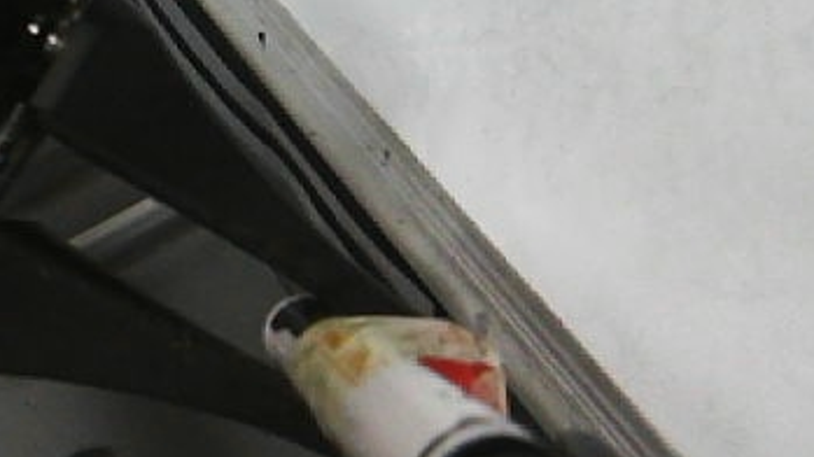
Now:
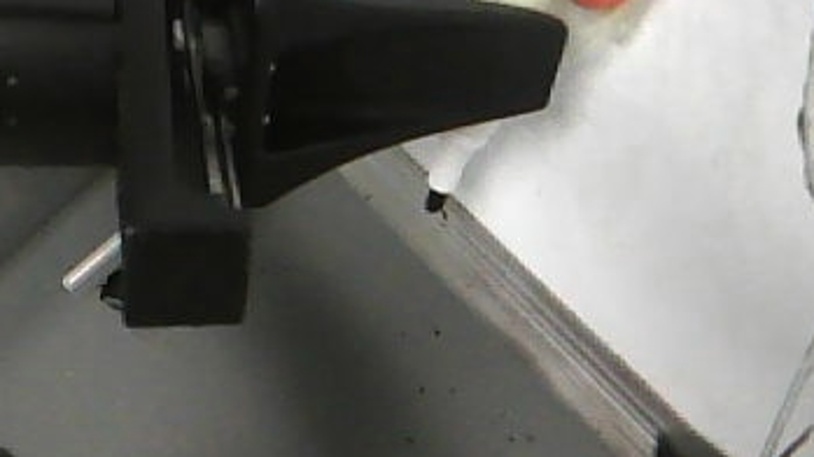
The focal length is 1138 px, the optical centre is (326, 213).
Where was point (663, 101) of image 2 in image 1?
[616, 41]
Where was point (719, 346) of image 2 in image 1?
[631, 281]
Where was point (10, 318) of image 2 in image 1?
out of view
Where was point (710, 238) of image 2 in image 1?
[639, 174]
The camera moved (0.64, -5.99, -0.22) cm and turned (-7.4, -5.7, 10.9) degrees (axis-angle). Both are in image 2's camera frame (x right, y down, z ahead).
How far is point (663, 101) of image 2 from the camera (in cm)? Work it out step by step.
In image 1: (616, 41)
Lens distortion: small
With the camera's turn undone = (616, 41) rotated by (7.4, 5.7, -10.9) degrees = (696, -187)
Parallax in y = -187 - 101 = -288 px
Pixels from centre = -187 - 213 = -400 px
Depth = (focal length * move down - pixels from centre * move ahead) / parallax = (1138 * (-5.99) - (-400) * (-0.22)) / (-288) = (-6816.62 - 88) / (-288) = -6904.62 / (-288) = 24.0 cm
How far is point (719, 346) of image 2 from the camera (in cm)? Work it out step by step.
In image 1: (631, 281)
Lens distortion: small
With the camera's turn undone = (631, 281) rotated by (7.4, 5.7, -10.9) degrees = (751, 62)
Parallax in y = 62 - 346 = -284 px
Pixels from centre = 62 - 213 = -151 px
Depth = (focal length * move down - pixels from centre * move ahead) / parallax = (1138 * (-5.99) - (-151) * (-0.22)) / (-284) = (-6816.62 - 33.22) / (-284) = -6849.84 / (-284) = 24.1 cm
